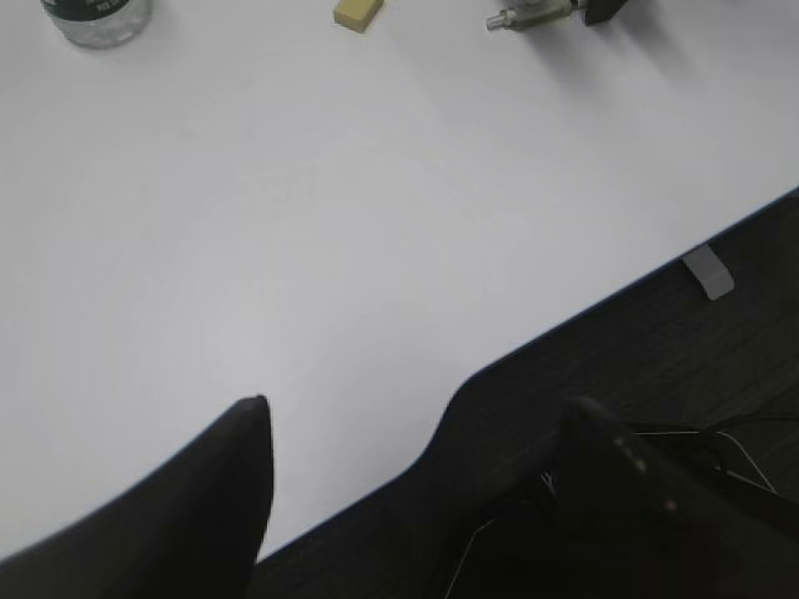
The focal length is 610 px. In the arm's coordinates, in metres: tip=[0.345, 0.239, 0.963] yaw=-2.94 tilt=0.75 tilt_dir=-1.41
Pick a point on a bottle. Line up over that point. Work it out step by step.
Bottle: pixel (93, 24)
Going straight down, the gripper lands at: (391, 489)
Error right in the picture ≈ -0.184 m
Error up in the picture ≈ 0.266 m
Picture right, in the arm's axes = (cos(yaw), sin(yaw)) = (cos(-2.94), sin(-2.94)) = (-0.980, -0.200)
Picture up, in the arm's axes = (-sin(yaw), cos(yaw)) = (0.200, -0.980)
Move = error right × picture right + error up × picture up = -0.184 × (-0.980, -0.200) + 0.266 × (0.200, -0.980) = (0.234, -0.224) m
Target = tip + move = (0.345, 0.239) + (0.234, -0.224) = (0.579, 0.015) m
Distance to move = √(0.234² + (-0.224)²) = 0.324 m
Lined up to begin with (within 0.02 m)? 0.324 ≥ 0.02, so no
